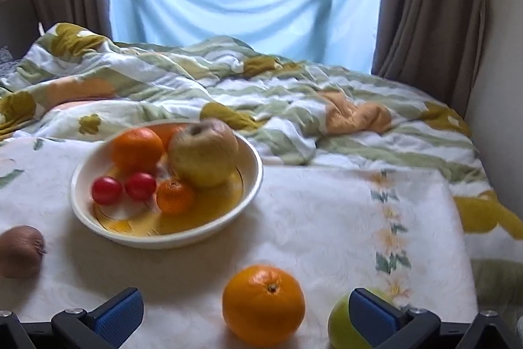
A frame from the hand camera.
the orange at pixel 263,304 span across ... 0.056 m
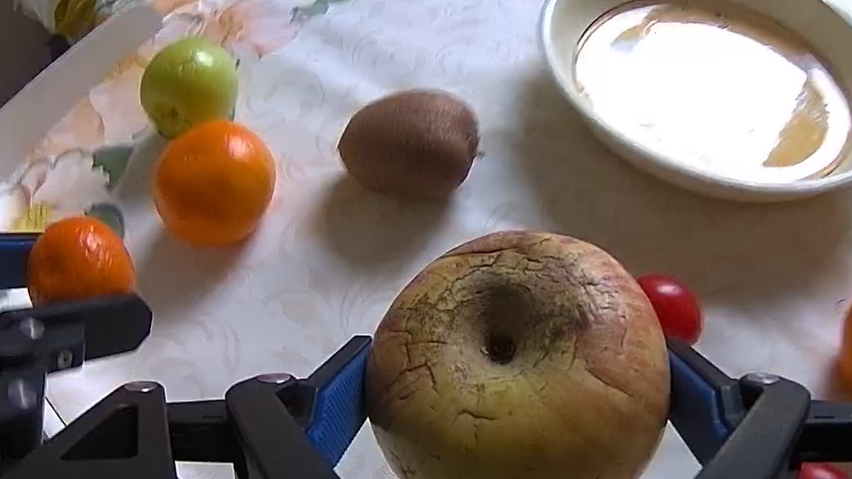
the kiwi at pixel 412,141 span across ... 0.063 m
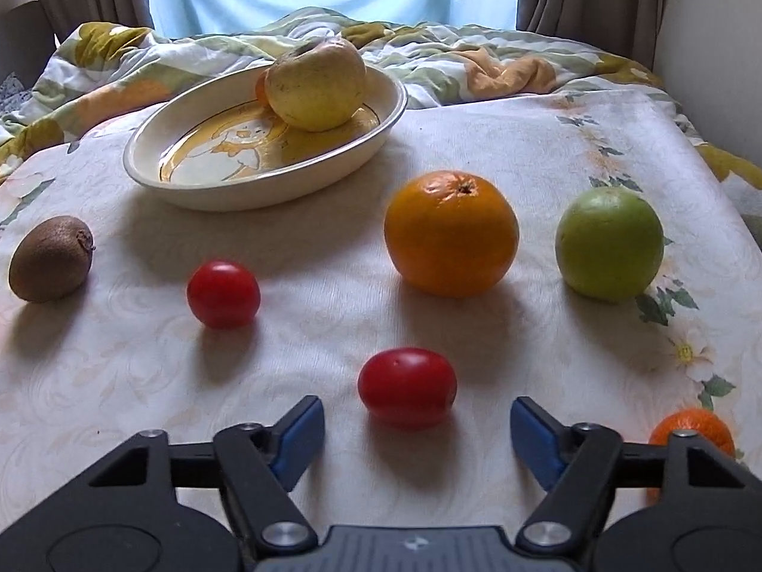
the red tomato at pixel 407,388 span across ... 0.034 m
